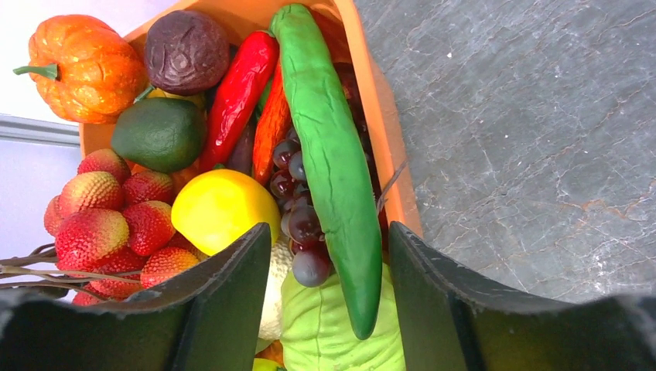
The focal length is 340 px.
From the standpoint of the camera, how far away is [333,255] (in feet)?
0.46

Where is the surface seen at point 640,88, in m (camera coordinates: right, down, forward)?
(0.246, -0.079, 0.266)

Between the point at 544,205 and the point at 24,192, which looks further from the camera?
the point at 24,192

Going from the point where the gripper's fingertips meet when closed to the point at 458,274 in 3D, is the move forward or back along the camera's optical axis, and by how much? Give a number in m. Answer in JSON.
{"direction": "back", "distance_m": 0.062}

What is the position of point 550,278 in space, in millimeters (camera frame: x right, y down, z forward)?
(191, 81, 292)

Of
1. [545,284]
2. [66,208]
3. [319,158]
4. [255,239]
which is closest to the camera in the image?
[255,239]

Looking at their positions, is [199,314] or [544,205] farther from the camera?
[544,205]

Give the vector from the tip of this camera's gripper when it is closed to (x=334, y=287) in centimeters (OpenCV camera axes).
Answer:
(0.3, 3.6, 3.1)

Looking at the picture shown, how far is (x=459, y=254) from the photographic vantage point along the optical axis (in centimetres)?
32.4

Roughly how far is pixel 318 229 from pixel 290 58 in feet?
0.37

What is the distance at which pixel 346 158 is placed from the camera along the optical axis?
0.16m

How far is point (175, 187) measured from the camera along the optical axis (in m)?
0.27

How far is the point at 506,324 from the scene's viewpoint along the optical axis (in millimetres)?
46

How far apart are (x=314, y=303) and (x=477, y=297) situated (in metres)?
0.13

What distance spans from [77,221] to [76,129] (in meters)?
0.51

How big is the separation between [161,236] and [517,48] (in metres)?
0.34

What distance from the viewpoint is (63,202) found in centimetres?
21.9

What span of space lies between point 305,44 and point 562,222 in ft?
0.85

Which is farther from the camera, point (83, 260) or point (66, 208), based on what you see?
point (66, 208)

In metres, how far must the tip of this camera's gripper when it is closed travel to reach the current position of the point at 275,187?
0.09

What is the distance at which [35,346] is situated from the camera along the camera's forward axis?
0.03 m

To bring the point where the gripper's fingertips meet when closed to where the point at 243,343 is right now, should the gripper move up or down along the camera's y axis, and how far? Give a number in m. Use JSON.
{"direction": "down", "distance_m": 0.027}

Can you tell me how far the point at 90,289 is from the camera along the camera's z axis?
22.2cm

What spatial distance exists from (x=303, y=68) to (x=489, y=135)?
198 mm

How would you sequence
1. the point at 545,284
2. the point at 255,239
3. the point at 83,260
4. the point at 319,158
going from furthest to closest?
the point at 545,284
the point at 83,260
the point at 319,158
the point at 255,239

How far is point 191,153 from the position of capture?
24.7cm

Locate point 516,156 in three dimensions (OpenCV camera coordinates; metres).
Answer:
(0.167, -0.027, 0.303)
